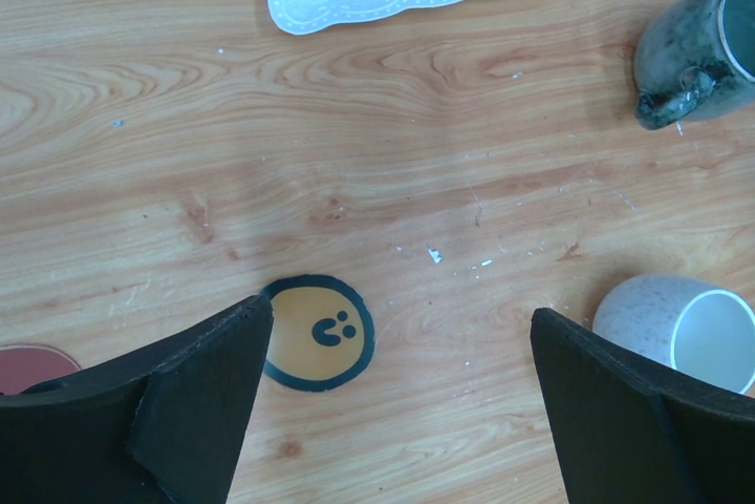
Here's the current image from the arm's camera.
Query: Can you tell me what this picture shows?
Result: A wood-grain surface seen from above holds two mugs, a couple of round flat discs and part of a white object, with two dark gripper fingers in front.
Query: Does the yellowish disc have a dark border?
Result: Yes, it does.
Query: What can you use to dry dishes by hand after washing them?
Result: A tea towel.
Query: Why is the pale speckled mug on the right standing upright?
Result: It isn't upright; the pale mug is lying on its side.
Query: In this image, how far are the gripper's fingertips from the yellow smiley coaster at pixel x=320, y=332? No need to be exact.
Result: Distance is 0.19 metres.
